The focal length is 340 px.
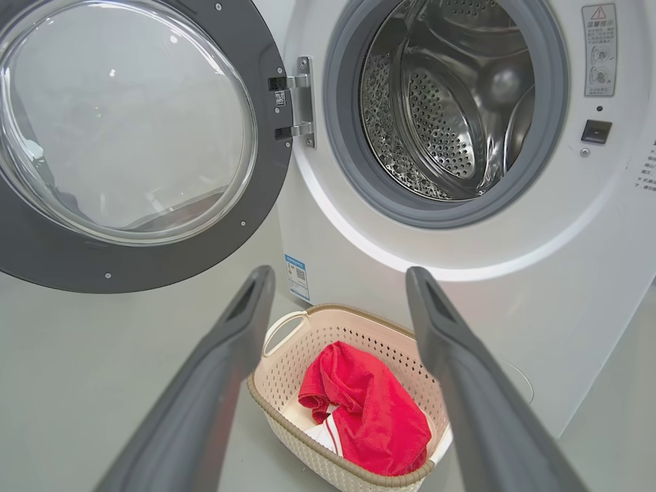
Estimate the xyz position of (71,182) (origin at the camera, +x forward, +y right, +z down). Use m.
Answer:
(0.363, -0.279, -0.069)

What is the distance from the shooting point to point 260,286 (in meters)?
0.096

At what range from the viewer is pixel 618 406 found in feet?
1.811

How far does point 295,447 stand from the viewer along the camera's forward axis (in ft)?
1.444

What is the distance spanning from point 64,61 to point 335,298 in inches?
20.59

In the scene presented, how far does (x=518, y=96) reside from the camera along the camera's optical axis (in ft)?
2.202

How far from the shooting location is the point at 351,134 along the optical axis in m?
0.558

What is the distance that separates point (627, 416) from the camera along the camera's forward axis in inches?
21.06

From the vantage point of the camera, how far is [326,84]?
51.4 cm

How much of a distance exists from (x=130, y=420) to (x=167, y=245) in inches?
13.19

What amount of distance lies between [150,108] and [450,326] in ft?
1.379

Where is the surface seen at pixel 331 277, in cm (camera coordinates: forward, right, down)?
(65.6, 0.4, 6.1)

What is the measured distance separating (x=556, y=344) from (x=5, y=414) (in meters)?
0.907

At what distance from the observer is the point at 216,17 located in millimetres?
419

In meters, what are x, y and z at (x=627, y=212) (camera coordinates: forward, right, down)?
(0.323, 0.292, -0.033)

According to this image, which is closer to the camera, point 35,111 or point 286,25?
point 35,111

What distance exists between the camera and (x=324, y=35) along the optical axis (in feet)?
1.604

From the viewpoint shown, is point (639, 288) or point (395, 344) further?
point (395, 344)

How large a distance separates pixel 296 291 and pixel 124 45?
1.747 ft

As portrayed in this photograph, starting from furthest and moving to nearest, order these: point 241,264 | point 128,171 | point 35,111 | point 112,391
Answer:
point 241,264 > point 112,391 > point 128,171 > point 35,111

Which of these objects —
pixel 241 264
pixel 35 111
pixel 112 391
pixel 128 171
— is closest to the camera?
pixel 35 111

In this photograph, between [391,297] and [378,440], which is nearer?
[378,440]

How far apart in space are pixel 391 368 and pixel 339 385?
0.335ft
